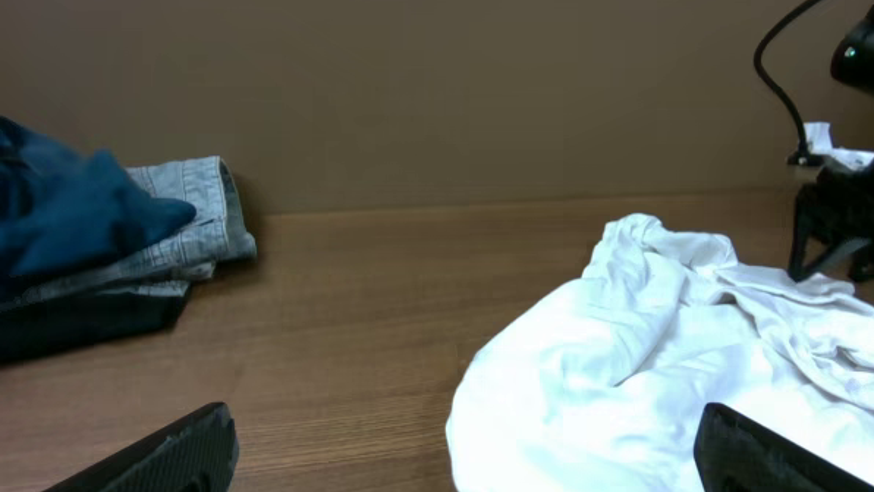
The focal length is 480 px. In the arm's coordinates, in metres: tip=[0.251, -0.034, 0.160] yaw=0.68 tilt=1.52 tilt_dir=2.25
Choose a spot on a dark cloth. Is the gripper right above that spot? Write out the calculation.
Dark cloth: pixel (56, 325)
Spot straight below the gripper: below the image
Gap right in the image ≈ -0.309 m
Gap up in the image ≈ 0.220 m
Image right, in the arm's axes = (cos(yaw), sin(yaw)) = (cos(0.68), sin(0.68)) = (0.778, 0.629)
Image up, in the arm's axes = (-sin(yaw), cos(yaw)) = (-0.629, 0.778)
Move = gap right · image right + gap up · image up = -0.309 · (0.778, 0.629) + 0.220 · (-0.629, 0.778) = (-0.379, -0.023) m
Goal = tip + move = (0.251, -0.034) + (-0.379, -0.023) = (-0.128, -0.057) m
Distance to move = √((-0.379)² + (-0.023)²) = 0.380 m
Lined up (within 0.02 m)? 0.380 ≥ 0.02, so no
